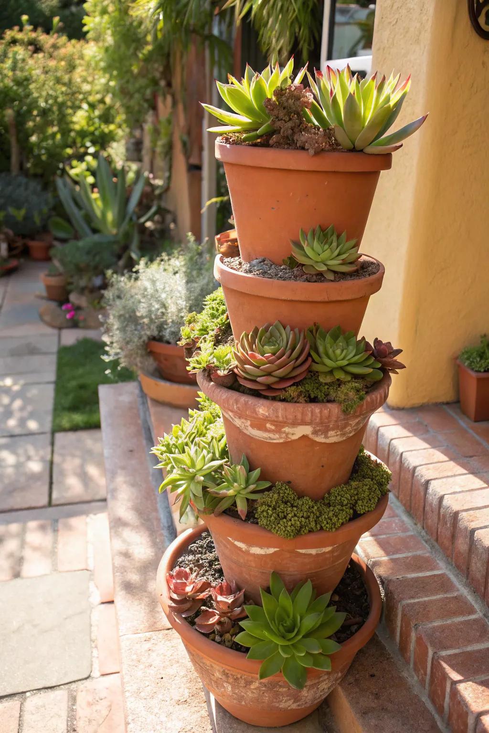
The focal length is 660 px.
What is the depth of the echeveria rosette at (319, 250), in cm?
151.9
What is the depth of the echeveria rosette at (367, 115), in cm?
143.8
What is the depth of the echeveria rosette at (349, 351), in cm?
156.7
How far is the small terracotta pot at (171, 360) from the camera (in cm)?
349.2
